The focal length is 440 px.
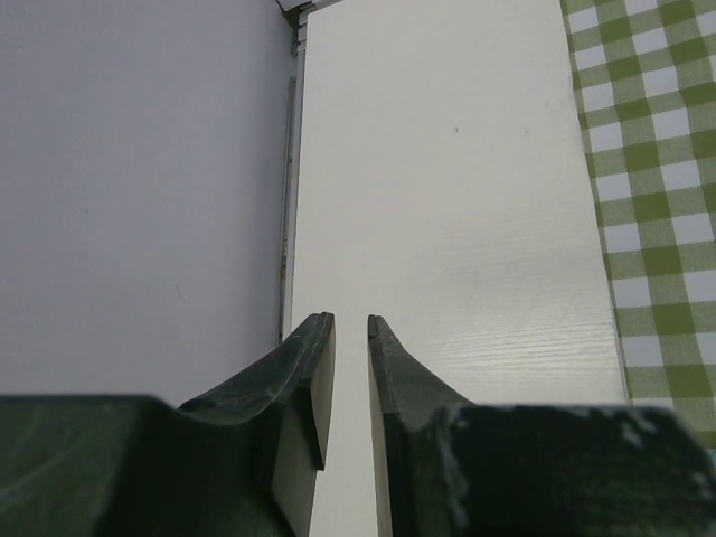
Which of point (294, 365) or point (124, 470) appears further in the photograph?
point (294, 365)

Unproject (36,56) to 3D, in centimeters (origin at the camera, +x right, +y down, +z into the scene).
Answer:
(-23.3, -15.5, 31.0)

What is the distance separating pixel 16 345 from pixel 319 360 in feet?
0.89

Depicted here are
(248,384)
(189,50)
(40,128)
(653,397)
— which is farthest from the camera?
(189,50)

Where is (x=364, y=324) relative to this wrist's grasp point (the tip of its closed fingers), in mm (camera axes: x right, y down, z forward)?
(6, 37, 296)

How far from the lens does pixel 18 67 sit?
0.30 metres

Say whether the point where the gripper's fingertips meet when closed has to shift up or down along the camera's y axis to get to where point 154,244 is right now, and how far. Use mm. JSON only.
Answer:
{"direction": "up", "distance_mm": 41}

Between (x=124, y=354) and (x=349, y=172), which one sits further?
(x=349, y=172)

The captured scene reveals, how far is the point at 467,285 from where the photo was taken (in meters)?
0.41

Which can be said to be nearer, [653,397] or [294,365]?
[294,365]

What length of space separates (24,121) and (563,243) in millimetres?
427

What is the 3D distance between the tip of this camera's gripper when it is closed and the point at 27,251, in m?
0.26

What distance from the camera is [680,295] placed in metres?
0.34

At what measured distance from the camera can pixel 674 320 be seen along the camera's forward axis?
337 mm

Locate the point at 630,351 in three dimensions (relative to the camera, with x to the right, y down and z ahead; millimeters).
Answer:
(211, 62, 343)

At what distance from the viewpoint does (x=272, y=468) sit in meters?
0.06

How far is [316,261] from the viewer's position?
1.614 feet

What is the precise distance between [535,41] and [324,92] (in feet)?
0.83

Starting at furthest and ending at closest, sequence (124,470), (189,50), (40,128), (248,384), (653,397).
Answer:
1. (189,50)
2. (653,397)
3. (40,128)
4. (248,384)
5. (124,470)

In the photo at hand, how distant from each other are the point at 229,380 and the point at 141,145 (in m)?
0.36

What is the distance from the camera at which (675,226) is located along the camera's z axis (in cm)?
35.3

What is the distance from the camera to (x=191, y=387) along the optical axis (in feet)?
1.32

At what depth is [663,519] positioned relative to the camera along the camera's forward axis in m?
0.03

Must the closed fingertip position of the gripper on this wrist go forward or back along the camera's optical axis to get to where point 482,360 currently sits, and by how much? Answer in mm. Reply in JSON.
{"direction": "forward", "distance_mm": 238}

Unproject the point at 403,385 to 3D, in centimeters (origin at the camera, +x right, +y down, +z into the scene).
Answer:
(0.8, 2.2, 8.5)

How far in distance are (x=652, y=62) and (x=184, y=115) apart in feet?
1.47

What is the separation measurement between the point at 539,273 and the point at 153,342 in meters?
0.34
